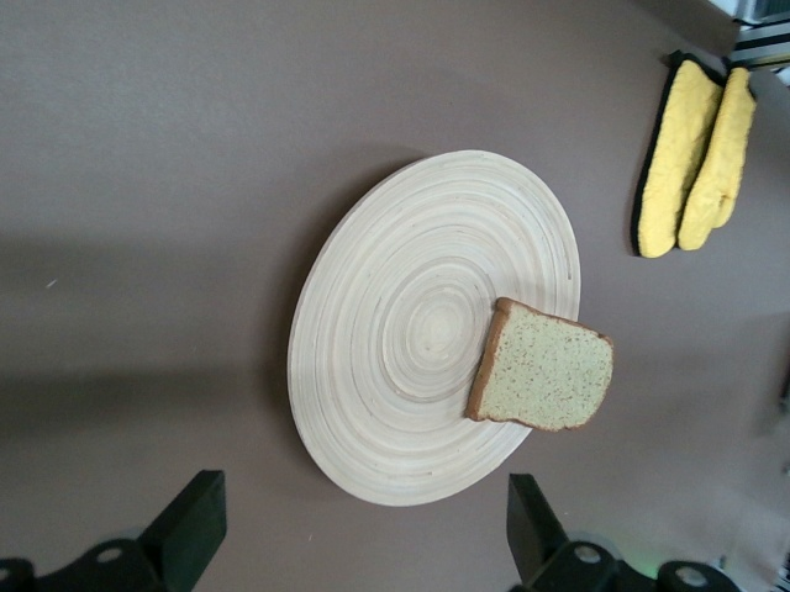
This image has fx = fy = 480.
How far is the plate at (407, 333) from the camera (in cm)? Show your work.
True span ≈ 29.4 cm
Opposite edges: (358, 498), (500, 155)
Apparent span = √((500 − 358)² + (498 − 155)²) = 371 px
Distance from the camera = focal length × true span / apparent span = 480 × 29.4 / 371 = 38.0 cm
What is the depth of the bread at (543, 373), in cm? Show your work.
True span ≈ 10.7 cm
Opposite edges: (528, 426), (560, 318)
Apparent span = √((560 − 528)² + (426 − 318)²) = 113 px
Distance from the camera = focal length × true span / apparent span = 480 × 10.7 / 113 = 45.5 cm
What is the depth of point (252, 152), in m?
0.31
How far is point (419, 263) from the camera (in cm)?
38.3
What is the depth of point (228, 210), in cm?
30.7
